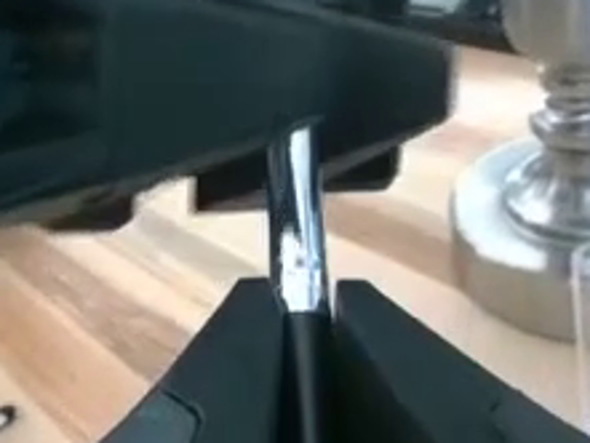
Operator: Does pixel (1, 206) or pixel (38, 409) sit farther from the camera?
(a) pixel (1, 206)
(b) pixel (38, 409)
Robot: (b) pixel (38, 409)
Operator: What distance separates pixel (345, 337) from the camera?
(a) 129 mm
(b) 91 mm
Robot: (b) 91 mm
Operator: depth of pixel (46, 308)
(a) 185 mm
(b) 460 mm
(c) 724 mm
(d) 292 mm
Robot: (b) 460 mm
